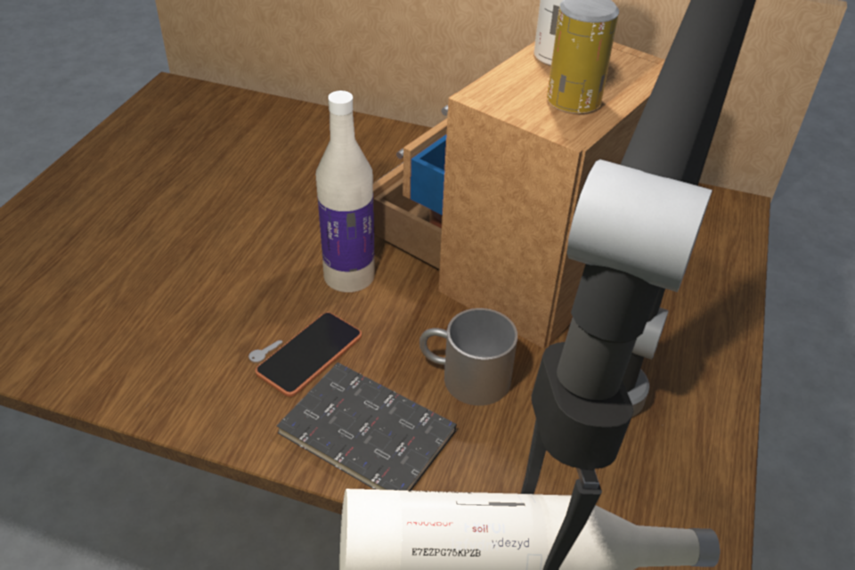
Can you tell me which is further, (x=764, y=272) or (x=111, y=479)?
(x=111, y=479)

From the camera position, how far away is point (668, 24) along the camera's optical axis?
1320 millimetres

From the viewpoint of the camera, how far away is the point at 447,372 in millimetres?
1064

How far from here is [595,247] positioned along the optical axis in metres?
0.47

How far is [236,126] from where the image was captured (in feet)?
5.01

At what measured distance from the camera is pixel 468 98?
1.00 metres

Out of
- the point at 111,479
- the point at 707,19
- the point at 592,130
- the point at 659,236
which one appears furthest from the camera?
the point at 111,479

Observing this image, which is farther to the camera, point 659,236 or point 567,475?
point 567,475

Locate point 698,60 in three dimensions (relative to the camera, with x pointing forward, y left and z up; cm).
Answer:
(56.2, -18.5, 15.3)

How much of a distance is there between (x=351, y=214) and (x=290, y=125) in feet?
1.61

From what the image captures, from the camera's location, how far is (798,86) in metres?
1.32

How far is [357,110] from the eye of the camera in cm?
162.6

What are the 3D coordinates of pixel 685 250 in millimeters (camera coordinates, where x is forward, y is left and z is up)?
(454, -142, 19)

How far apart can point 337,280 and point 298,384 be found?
19.0 centimetres

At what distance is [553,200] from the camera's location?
0.98 m

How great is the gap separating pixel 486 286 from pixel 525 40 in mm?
509

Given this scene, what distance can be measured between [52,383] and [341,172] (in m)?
0.46
